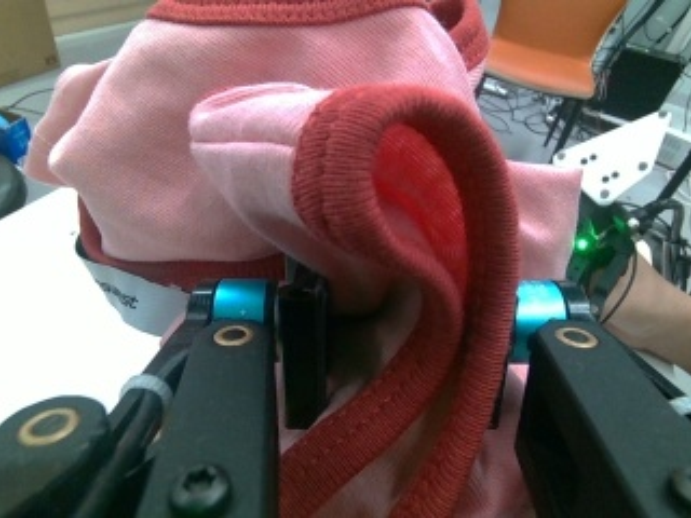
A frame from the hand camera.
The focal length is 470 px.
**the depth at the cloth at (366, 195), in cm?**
Around 6.8cm.

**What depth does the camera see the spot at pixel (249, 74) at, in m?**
Around 0.103m.

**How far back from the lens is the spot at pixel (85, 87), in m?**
Around 0.154m.

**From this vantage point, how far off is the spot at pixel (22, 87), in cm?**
Around 192.6cm.

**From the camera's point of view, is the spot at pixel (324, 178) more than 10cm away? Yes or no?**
No.

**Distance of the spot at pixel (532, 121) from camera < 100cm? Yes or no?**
No.

